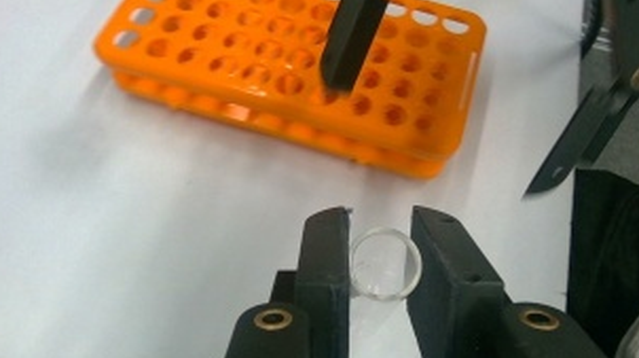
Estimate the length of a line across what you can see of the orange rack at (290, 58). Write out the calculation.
Actual size ≈ 23.9 cm
Edge pixels: (124, 1), (469, 103)
Apparent size = √((469 - 124)² + (103 - 1)²) = 360 px
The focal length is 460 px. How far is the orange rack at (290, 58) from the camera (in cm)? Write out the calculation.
Distance = focal length × actual size / apparent size = 460 × 23.9 / 360 = 30.5 cm
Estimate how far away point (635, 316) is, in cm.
39.9
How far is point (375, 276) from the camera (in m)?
0.094
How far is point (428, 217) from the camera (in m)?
0.107
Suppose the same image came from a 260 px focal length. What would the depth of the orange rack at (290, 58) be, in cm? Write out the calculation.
Distance = focal length × actual size / apparent size = 260 × 23.9 / 360 = 17.3 cm
